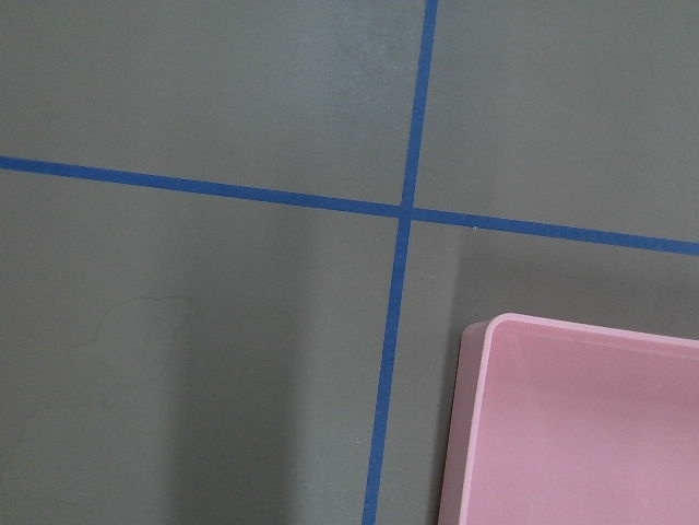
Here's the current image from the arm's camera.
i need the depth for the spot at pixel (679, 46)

416 millimetres.

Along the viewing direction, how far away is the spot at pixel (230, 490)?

390 millimetres.

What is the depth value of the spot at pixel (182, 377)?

397 millimetres.

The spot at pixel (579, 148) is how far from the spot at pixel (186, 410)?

378 millimetres.

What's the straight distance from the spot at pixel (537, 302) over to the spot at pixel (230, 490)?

281 millimetres.

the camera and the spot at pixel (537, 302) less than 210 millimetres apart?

Nope.

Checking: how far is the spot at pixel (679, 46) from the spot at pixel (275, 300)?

393 millimetres.

